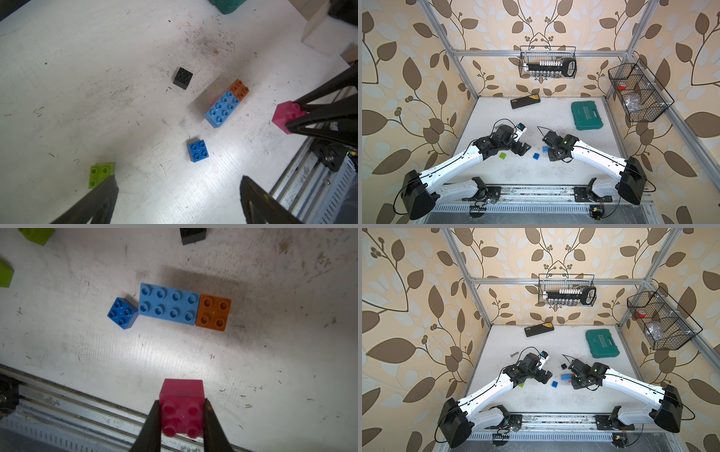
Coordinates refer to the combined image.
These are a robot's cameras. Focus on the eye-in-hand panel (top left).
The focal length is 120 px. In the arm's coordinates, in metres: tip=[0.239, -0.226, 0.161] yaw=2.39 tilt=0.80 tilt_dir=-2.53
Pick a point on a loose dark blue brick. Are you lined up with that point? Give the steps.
Loose dark blue brick: at (197, 151)
Going straight down, the gripper lands at: (162, 165)
Gap right in the image ≈ 0.063 m
Gap up in the image ≈ 0.023 m
Image right, in the arm's axes = (cos(yaw), sin(yaw)) = (cos(2.39), sin(2.39)) = (-0.731, 0.683)
Image up, in the arm's axes = (-sin(yaw), cos(yaw)) = (-0.683, -0.731)
Move = gap right × image right + gap up × image up = 0.063 × (-0.731, 0.683) + 0.023 × (-0.683, -0.731) = (-0.062, 0.026) m
Target = tip + move = (0.239, -0.226) + (-0.062, 0.026) = (0.177, -0.200) m
Distance to move = √((-0.062)² + 0.026²) = 0.067 m
Lined up (within 0.02 m)? 0.067 ≥ 0.02, so no
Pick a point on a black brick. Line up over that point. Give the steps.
Black brick: at (183, 78)
Going straight down, the gripper lands at: (162, 165)
Gap right in the image ≈ 0.036 m
Gap up in the image ≈ 0.161 m
Image right, in the arm's axes = (cos(yaw), sin(yaw)) = (cos(2.39), sin(2.39)) = (-0.731, 0.683)
Image up, in the arm's axes = (-sin(yaw), cos(yaw)) = (-0.683, -0.731)
Move = gap right × image right + gap up × image up = 0.036 × (-0.731, 0.683) + 0.161 × (-0.683, -0.731) = (-0.136, -0.093) m
Target = tip + move = (0.239, -0.226) + (-0.136, -0.093) = (0.103, -0.319) m
Distance to move = √((-0.136)² + (-0.093)²) = 0.165 m
Lined up already (within 0.02 m)? 0.165 ≥ 0.02, so no
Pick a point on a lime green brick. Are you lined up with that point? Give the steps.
Lime green brick: at (99, 174)
Going straight down, the gripper lands at: (162, 165)
Gap right in the image ≈ -0.101 m
Gap up in the image ≈ -0.009 m
Image right, in the arm's axes = (cos(yaw), sin(yaw)) = (cos(2.39), sin(2.39)) = (-0.731, 0.683)
Image up, in the arm's axes = (-sin(yaw), cos(yaw)) = (-0.683, -0.731)
Move = gap right × image right + gap up × image up = -0.101 × (-0.731, 0.683) + (-0.009) × (-0.683, -0.731) = (0.080, -0.062) m
Target = tip + move = (0.239, -0.226) + (0.080, -0.062) = (0.319, -0.288) m
Distance to move = √(0.080² + (-0.062)²) = 0.101 m
Lined up (within 0.02 m)? 0.101 ≥ 0.02, so no
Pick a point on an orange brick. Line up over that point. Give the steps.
Orange brick: at (239, 89)
Going straight down, the gripper lands at: (162, 165)
Gap right in the image ≈ 0.134 m
Gap up in the image ≈ 0.126 m
Image right, in the arm's axes = (cos(yaw), sin(yaw)) = (cos(2.39), sin(2.39)) = (-0.731, 0.683)
Image up, in the arm's axes = (-sin(yaw), cos(yaw)) = (-0.683, -0.731)
Move = gap right × image right + gap up × image up = 0.134 × (-0.731, 0.683) + 0.126 × (-0.683, -0.731) = (-0.184, -0.001) m
Target = tip + move = (0.239, -0.226) + (-0.184, -0.001) = (0.055, -0.227) m
Distance to move = √((-0.184)² + (-0.001)²) = 0.184 m
Lined up already (within 0.02 m)? 0.184 ≥ 0.02, so no
